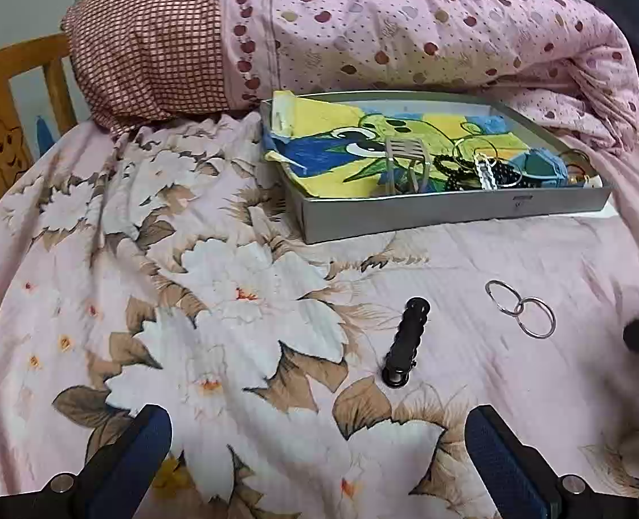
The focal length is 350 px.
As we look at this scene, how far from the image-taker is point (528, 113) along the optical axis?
46.1 cm

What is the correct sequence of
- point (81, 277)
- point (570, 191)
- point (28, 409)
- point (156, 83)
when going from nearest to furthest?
point (28, 409) → point (81, 277) → point (570, 191) → point (156, 83)

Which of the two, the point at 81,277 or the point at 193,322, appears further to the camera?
the point at 81,277

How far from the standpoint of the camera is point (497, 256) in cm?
22.7

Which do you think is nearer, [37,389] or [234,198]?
[37,389]

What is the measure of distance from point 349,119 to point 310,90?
6.6 cm

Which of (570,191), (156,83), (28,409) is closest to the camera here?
(28,409)

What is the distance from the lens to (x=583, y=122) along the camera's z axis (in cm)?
42.2

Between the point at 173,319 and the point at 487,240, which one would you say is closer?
the point at 173,319

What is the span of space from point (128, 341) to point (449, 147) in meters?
0.366

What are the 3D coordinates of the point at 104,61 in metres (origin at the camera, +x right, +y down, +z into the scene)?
(-0.284, -0.281, 0.353)

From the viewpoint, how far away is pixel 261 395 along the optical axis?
5.35 inches

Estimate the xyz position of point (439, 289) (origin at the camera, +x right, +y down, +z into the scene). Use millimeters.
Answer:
(72, 17, 202)

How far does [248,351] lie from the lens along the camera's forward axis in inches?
6.70

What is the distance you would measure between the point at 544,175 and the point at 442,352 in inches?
9.78

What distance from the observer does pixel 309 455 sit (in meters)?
0.126

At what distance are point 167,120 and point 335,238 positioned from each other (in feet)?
1.229

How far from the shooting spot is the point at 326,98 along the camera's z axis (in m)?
0.413

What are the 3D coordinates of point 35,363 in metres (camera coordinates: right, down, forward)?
(-0.168, 0.054, 0.149)

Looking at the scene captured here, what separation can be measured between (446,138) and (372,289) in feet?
0.920

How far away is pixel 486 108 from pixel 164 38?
45.7 cm

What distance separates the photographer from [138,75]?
1.240 feet

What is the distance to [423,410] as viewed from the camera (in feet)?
0.466
